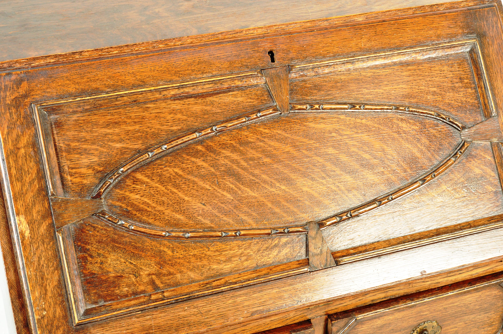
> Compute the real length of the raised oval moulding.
22.2 inches
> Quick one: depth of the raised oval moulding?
28.1 inches
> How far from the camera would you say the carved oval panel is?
28.1 inches
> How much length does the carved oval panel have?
21.3 inches
